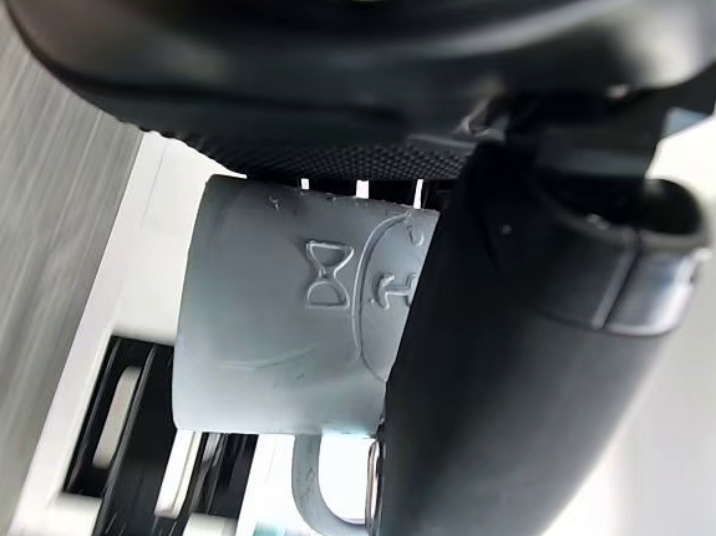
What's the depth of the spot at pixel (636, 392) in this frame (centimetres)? 4.3 cm
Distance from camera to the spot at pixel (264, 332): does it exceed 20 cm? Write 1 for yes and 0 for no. 0
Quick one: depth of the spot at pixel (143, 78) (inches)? 1.8 in
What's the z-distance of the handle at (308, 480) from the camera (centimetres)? 9.3 cm
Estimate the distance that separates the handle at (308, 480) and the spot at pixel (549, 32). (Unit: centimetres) 10.1 cm
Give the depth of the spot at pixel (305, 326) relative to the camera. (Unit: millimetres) 79 mm
